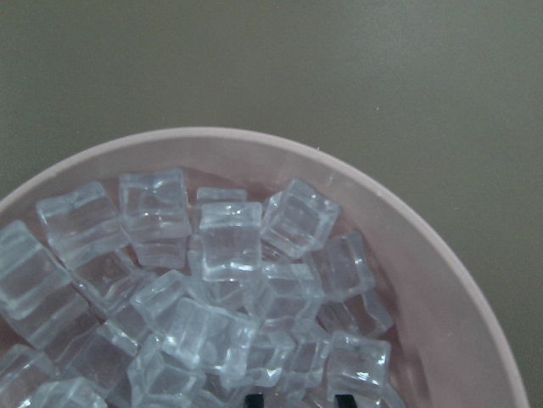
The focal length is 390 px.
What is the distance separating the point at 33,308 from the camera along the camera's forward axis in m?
0.15

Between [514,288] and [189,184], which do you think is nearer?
[189,184]

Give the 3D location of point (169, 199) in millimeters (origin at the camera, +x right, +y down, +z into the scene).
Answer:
(-41, -3, 158)

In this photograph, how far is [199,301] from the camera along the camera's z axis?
0.16 meters

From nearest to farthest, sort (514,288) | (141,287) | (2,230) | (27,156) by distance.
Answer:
1. (2,230)
2. (141,287)
3. (514,288)
4. (27,156)

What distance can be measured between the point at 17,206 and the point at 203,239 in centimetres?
6.8

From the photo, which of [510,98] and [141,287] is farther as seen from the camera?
[510,98]

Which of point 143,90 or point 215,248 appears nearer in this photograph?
point 215,248

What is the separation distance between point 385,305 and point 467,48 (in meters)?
0.17

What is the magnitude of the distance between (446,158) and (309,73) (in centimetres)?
9.5

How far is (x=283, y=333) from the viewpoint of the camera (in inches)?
6.27

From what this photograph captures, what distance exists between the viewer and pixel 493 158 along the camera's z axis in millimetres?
223

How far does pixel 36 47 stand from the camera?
0.26m

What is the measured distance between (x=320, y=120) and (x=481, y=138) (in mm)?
93

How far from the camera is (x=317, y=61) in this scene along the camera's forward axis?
242 millimetres

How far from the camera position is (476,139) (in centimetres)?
22.6

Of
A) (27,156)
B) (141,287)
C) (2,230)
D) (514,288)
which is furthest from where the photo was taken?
(27,156)

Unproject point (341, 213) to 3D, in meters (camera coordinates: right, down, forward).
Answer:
(0.028, 0.003, 0.160)

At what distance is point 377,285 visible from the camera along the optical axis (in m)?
0.17

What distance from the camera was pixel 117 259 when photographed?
0.16m

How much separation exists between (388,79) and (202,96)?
11.3 centimetres

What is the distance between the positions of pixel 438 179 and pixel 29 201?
200 millimetres

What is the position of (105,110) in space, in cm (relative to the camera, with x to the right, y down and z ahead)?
(-10.4, -6.0, 24.7)
